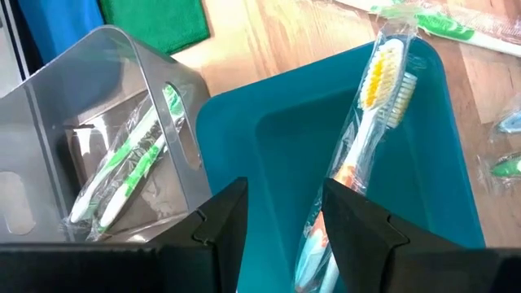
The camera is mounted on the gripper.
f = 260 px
From where the camera sits, is the teal bin located at (x=270, y=123) farther or closer than the toothbrush located at (x=380, y=80)? Farther
Horizontal direction for moving the toothbrush located at (x=380, y=80) to the teal bin located at (x=270, y=123)? (left/right) Left
To reach the toothbrush located at (x=380, y=80), does the gripper need to move down or up in the image? Up
